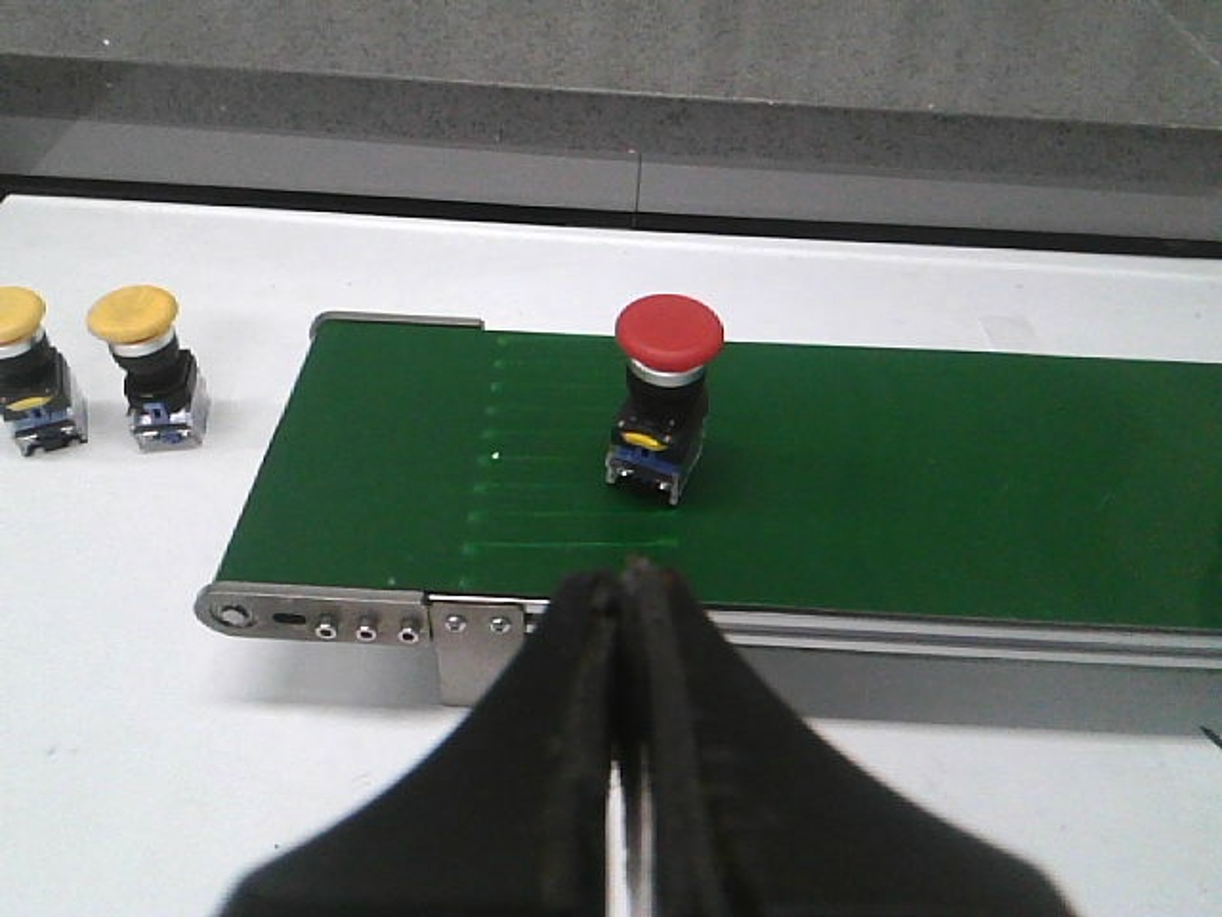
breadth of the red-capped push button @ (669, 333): 3.7 centimeters
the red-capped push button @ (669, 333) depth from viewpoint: 32.2 centimeters
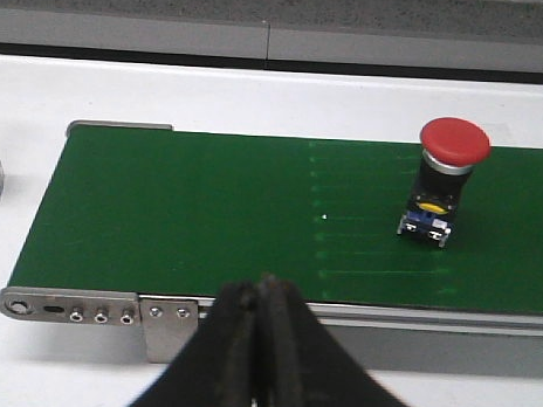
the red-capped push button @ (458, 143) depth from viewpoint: 32.9 centimeters
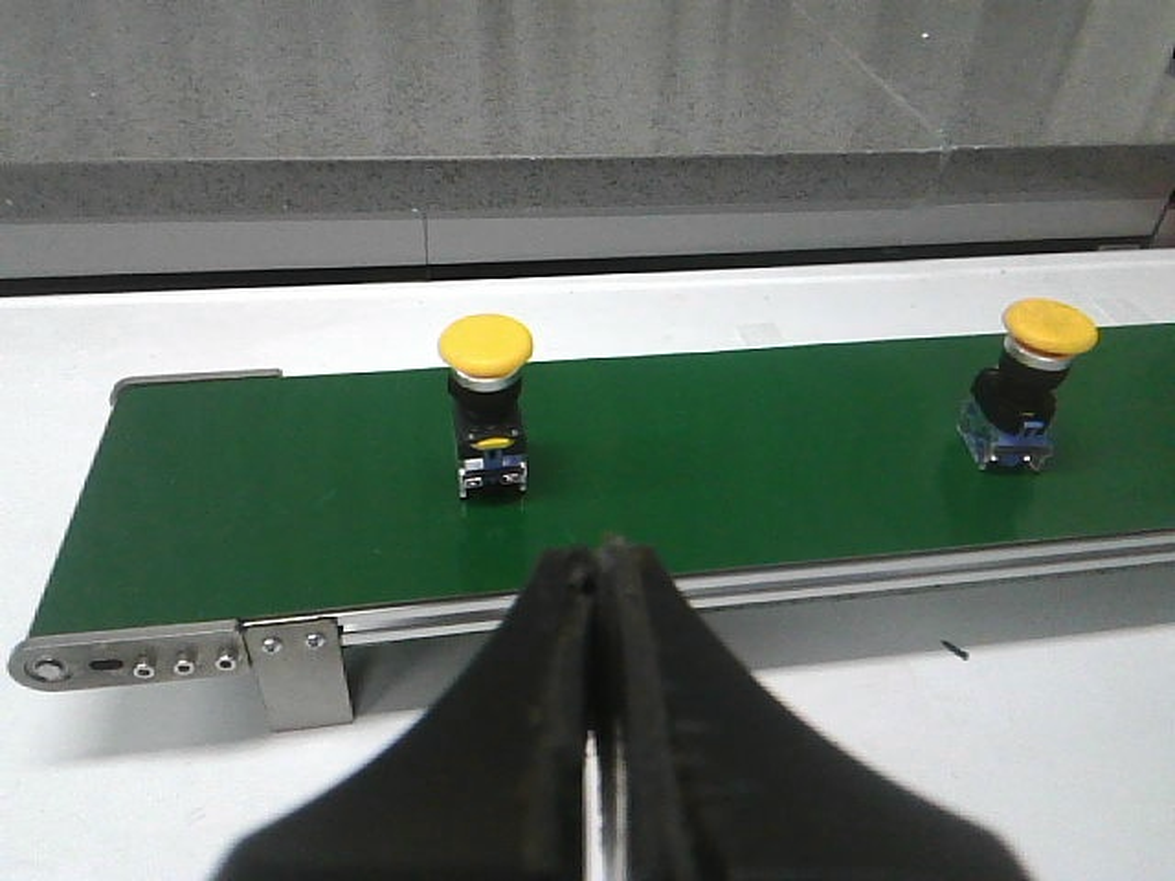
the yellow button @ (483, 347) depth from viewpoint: 35.3 centimeters
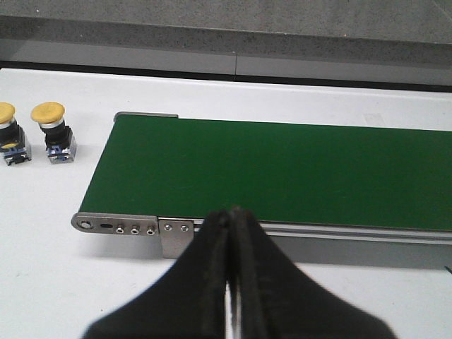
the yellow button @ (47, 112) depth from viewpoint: 41.8 centimeters
